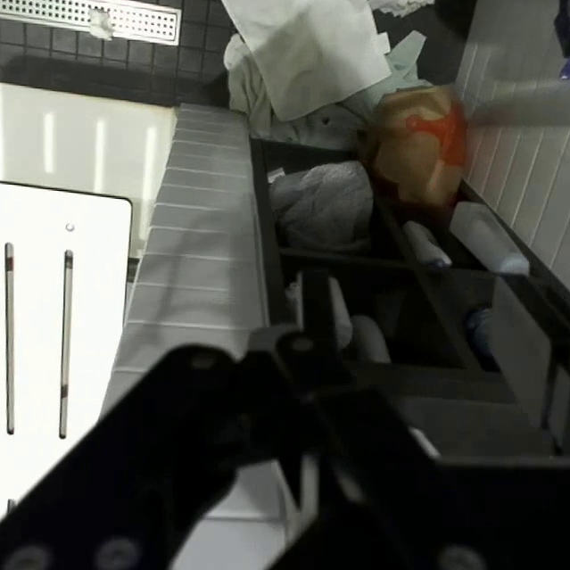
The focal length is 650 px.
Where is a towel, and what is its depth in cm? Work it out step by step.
Position in the image: (297, 9)
Endpoints: (251, 55), (366, 1)
Size in the image = √((366 − 251)² + (55 − 1)²) = 127 px
Physical size ≈ 27.0 cm
Depth = focal length × physical size ÷ size in the image = 650 × 27.0 ÷ 127 = 138.2 cm
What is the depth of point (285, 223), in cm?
107.4
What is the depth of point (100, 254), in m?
1.051
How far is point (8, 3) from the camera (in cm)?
133.8
